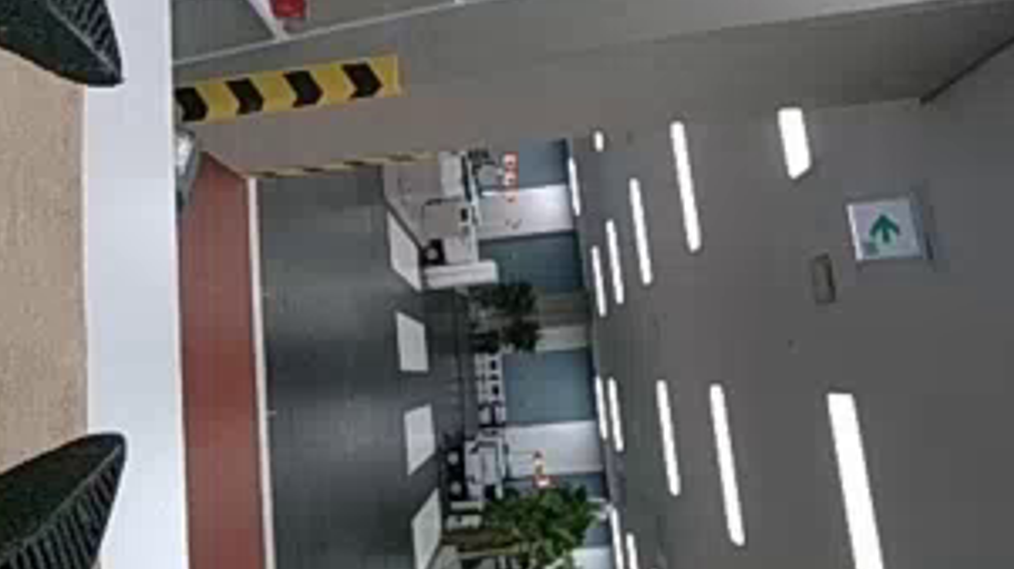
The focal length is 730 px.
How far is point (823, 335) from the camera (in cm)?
390.2
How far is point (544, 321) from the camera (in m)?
9.308
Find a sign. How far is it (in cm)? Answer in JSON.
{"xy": [887, 233], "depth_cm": 279.8}
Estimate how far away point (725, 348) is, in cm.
576.5
